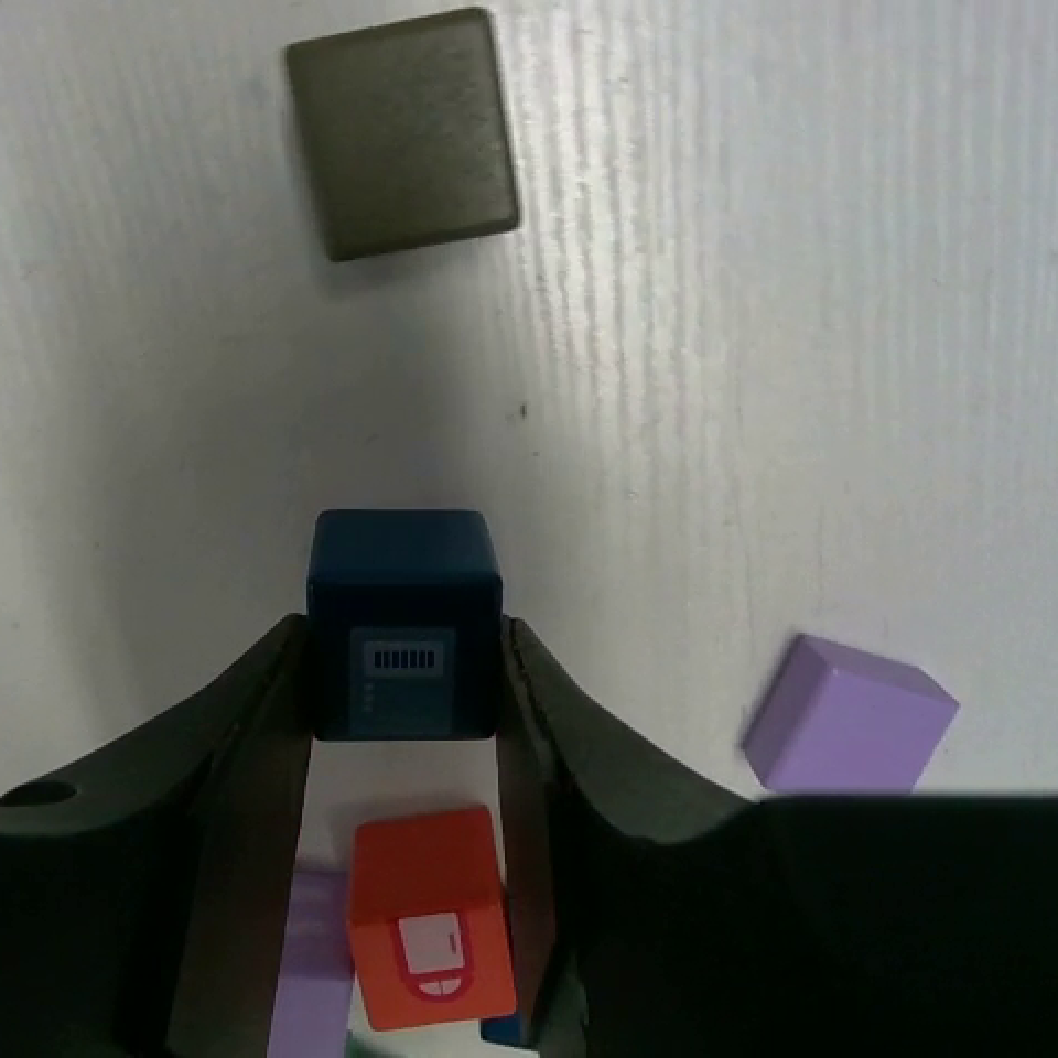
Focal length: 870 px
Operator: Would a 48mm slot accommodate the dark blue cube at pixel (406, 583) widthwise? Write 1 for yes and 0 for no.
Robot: 1
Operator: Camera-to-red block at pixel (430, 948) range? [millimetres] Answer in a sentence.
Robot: The red block at pixel (430, 948) sits about 165mm away.
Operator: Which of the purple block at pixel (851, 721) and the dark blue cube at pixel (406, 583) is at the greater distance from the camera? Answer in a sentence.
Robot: I think the purple block.
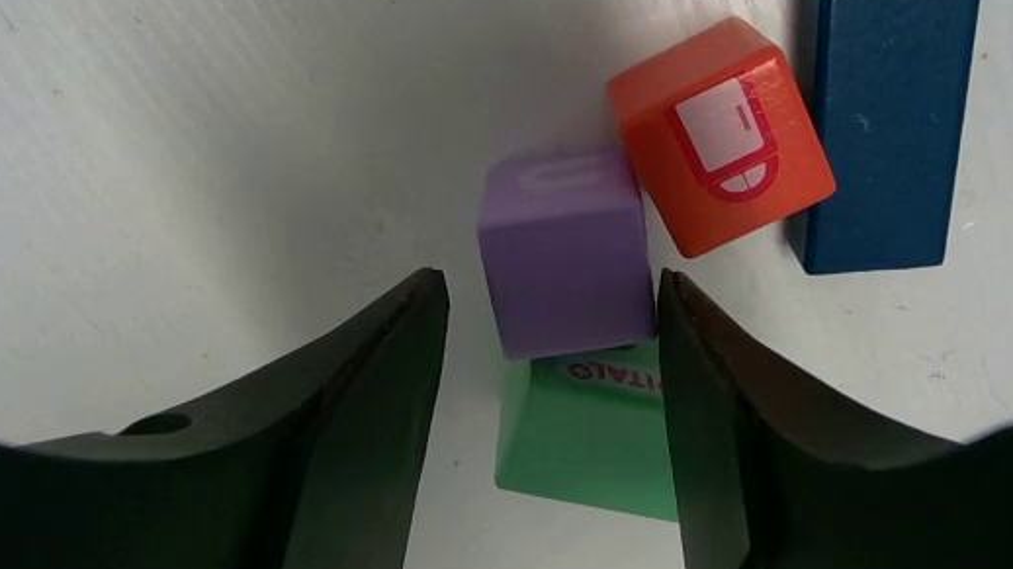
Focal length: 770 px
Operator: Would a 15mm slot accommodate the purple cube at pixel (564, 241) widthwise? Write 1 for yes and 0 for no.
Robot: 0
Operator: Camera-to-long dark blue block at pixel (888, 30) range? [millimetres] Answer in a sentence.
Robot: The long dark blue block at pixel (888, 30) sits about 138mm away.
